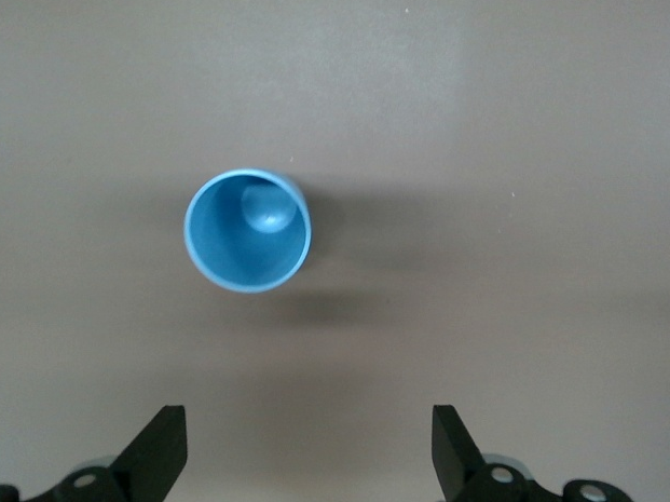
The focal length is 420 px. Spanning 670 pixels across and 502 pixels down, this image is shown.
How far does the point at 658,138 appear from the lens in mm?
354

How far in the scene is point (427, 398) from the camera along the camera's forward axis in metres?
0.421

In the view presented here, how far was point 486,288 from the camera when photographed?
39.0 cm

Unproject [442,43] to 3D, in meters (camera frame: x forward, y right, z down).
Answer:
(0.330, 0.085, -0.164)

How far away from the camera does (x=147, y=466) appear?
0.120 meters

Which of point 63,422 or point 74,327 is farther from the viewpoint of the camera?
point 63,422

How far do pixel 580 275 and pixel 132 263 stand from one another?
413 millimetres

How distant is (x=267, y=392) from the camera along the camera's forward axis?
0.415 m

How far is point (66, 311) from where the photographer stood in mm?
385

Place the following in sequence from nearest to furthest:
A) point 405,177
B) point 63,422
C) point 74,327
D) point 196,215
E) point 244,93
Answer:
point 196,215, point 244,93, point 405,177, point 74,327, point 63,422

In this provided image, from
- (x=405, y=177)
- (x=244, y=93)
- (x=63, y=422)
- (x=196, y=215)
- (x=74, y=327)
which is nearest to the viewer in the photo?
(x=196, y=215)

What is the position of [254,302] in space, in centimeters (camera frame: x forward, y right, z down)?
(38.8, -7.5, 4.8)

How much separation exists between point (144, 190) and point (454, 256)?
278 millimetres

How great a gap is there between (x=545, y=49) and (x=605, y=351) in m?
0.292

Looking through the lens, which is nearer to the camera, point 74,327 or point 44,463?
point 74,327

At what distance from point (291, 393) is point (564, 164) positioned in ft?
1.082

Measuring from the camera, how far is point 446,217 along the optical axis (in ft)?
1.212

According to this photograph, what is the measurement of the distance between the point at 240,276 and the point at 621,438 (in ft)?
1.445

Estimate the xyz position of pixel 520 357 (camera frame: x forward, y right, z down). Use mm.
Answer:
(411, 184, 106)

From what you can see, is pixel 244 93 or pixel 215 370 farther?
pixel 215 370

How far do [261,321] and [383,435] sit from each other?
17.9cm

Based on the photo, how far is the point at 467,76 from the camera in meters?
0.337

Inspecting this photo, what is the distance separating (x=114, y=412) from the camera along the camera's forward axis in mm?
417
